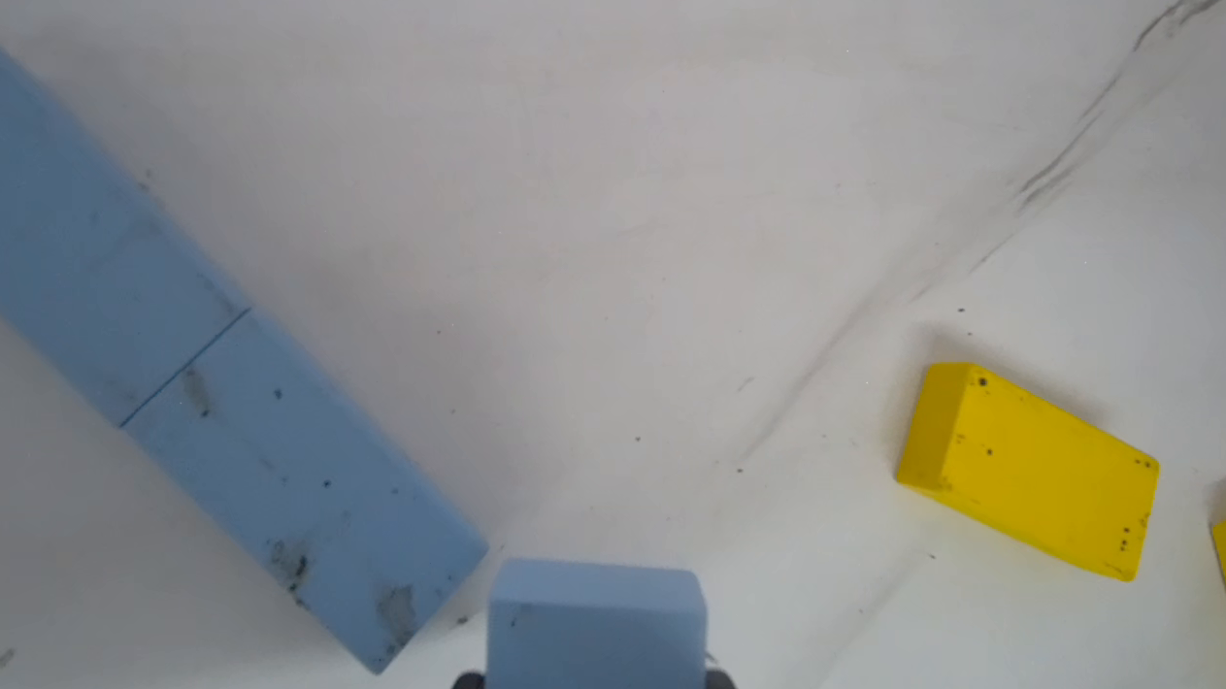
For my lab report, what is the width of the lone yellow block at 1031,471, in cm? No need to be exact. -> around 3 cm
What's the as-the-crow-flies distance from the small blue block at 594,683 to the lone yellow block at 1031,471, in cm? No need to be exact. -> around 13 cm
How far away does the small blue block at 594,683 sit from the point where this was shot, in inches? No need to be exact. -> around 3 in
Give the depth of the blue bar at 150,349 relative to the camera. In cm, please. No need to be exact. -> around 11 cm
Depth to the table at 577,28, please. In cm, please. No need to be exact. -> around 15 cm
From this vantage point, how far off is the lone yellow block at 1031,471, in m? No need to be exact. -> around 0.15 m
